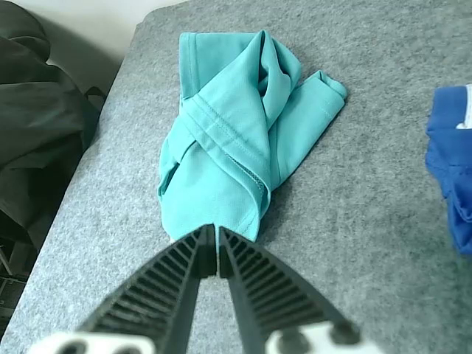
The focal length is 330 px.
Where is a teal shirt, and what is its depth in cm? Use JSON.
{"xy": [243, 133], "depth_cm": 26.4}
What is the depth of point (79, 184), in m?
0.445
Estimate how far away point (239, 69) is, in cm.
27.7
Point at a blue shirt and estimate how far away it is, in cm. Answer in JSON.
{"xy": [450, 169], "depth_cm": 17.8}
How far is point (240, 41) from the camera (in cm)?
30.5
